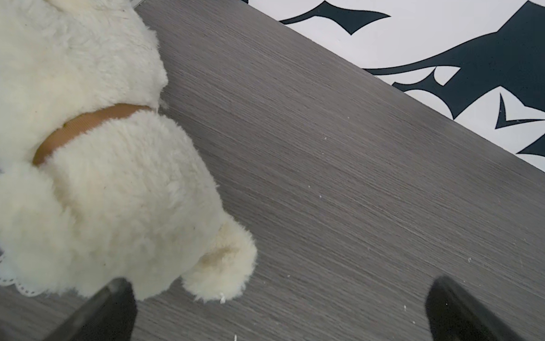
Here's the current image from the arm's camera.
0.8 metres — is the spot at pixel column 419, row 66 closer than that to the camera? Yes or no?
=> yes
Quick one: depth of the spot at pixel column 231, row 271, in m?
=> 0.249 metres
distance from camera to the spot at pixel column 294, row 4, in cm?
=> 44.6 centimetres
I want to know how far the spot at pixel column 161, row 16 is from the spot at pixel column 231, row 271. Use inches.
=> 12.1 inches
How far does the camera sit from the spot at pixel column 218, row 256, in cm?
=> 25.0 centimetres
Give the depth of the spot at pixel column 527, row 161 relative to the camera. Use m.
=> 0.536 metres
